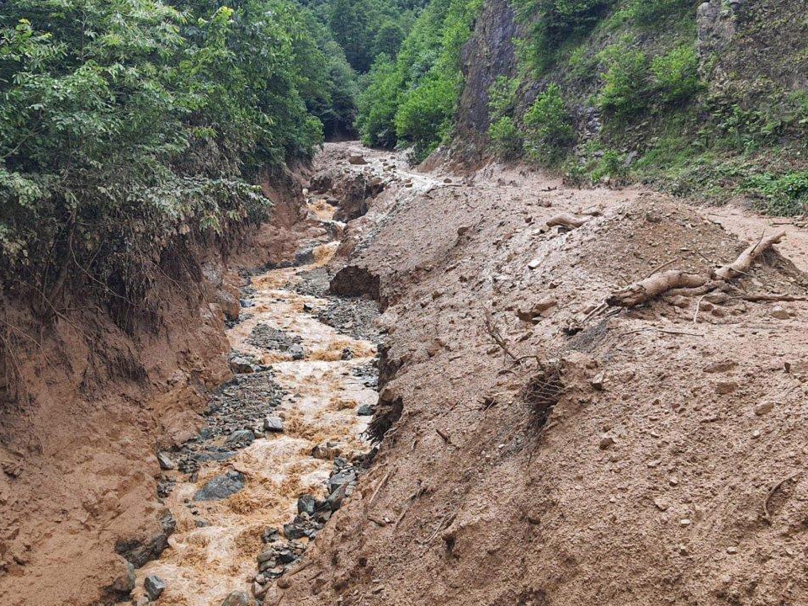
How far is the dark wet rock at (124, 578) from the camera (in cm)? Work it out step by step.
Opposite edges: (132, 564), (117, 593)
Actual size ≈ 34.5 cm
Size in pixels = √((132 - 117)² + (593 - 564)²) = 33 px
Focal length ≈ 560 px
Depth = focal length × actual size / size in pixels = 560 × 34.5 / 33 = 585.5 cm
